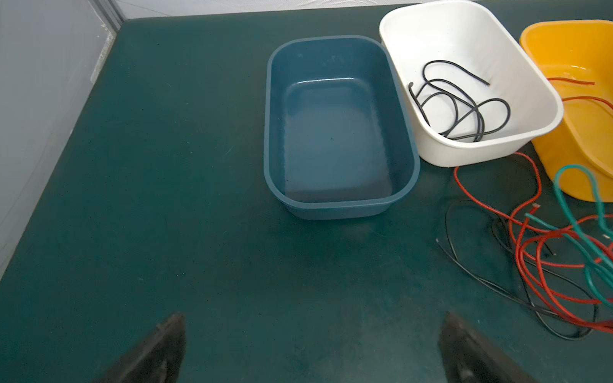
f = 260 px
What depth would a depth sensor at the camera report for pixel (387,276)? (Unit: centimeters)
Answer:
28.3 cm
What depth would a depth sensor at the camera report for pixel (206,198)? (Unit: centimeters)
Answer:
33.4 cm
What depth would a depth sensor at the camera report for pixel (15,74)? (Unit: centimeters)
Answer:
35.1 cm
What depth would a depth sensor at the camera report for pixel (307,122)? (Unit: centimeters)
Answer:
37.1 cm
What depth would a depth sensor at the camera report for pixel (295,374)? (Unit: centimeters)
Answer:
25.0 cm
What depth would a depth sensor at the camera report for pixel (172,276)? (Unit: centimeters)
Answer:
29.5 cm
